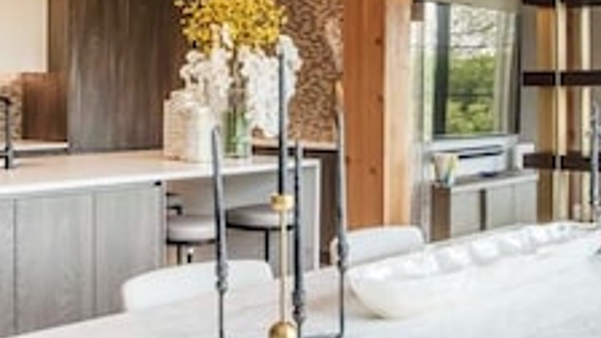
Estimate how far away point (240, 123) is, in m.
4.215
